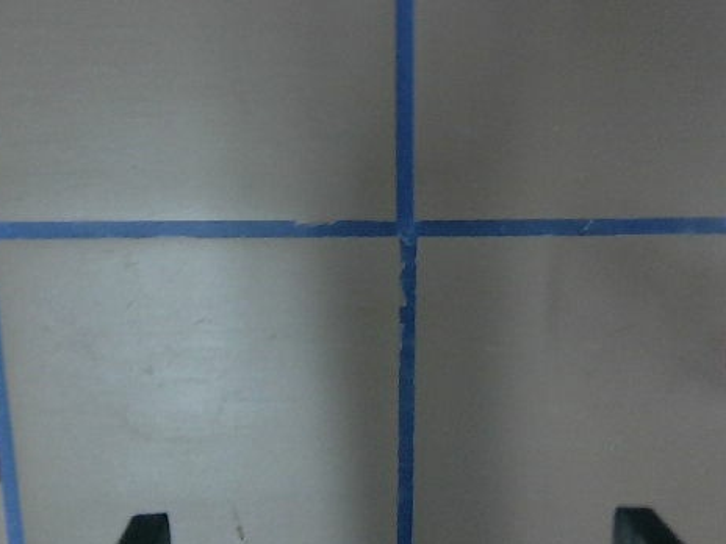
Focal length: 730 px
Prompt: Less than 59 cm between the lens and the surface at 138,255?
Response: Yes.

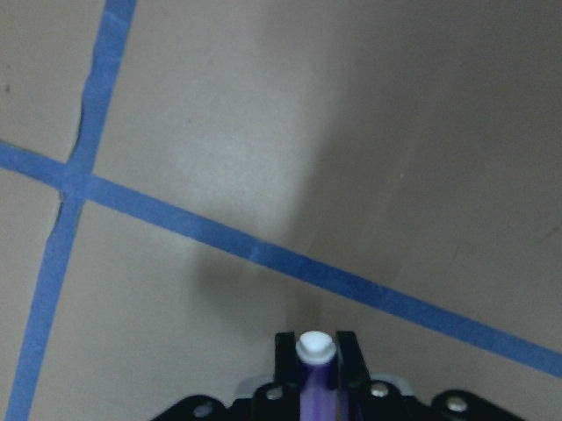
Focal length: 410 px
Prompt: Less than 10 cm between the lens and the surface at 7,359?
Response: No.

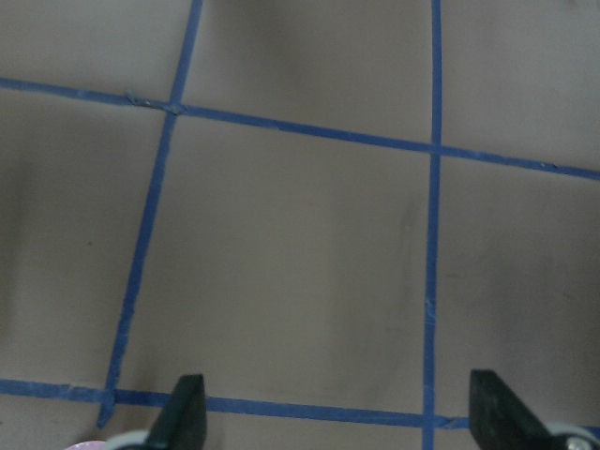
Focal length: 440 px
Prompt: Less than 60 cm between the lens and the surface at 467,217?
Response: Yes.

